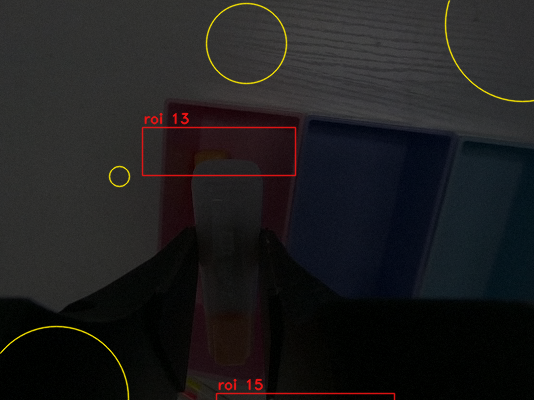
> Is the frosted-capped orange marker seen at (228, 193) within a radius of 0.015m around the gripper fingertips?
no
